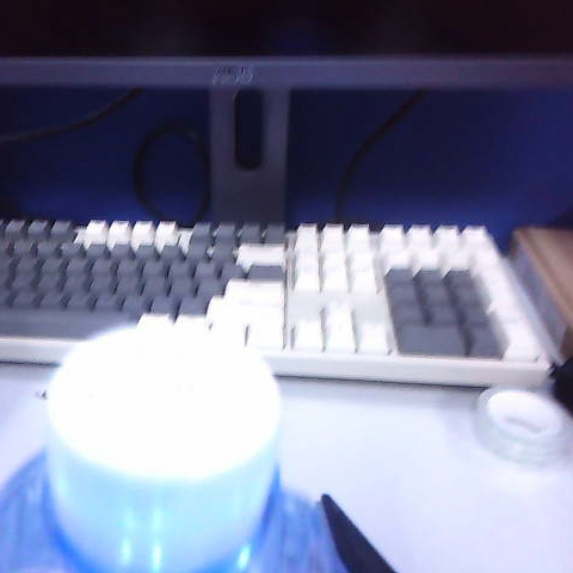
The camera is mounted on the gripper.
Query: how far till the fingertips are even with the keyboard @ (179,287)
Result: about 25.3 cm
